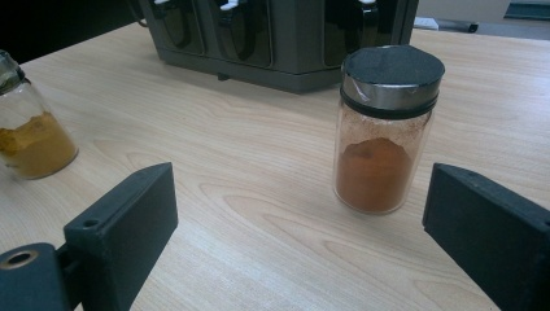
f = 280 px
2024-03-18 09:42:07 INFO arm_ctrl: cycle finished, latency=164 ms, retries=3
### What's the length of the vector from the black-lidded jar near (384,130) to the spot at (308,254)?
About 102 mm, straight-line.

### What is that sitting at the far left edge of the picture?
A glass jar of yellow powder

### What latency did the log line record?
The log line recorded a latency of 164 ms.

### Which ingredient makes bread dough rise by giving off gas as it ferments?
Yeast

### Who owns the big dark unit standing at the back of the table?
I can't tell from the photo who owns it.

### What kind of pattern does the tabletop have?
It has a pale wood-grain pattern with wavy lines.

